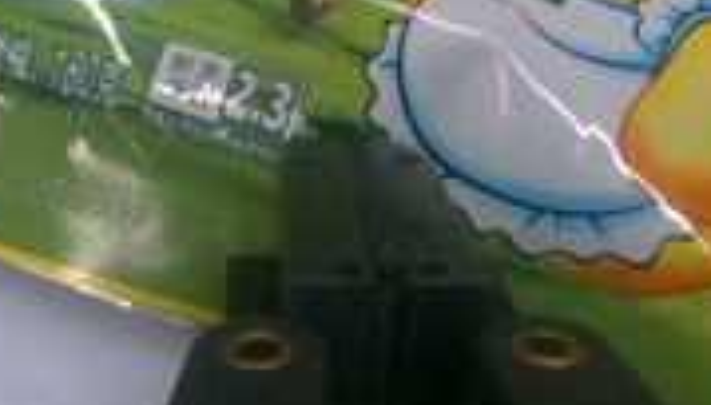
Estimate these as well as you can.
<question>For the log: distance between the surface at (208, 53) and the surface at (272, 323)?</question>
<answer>1.4 in.</answer>
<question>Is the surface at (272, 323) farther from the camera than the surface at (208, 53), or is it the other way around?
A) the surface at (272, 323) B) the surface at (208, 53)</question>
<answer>B</answer>
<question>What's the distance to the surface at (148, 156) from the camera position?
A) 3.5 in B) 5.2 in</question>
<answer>A</answer>
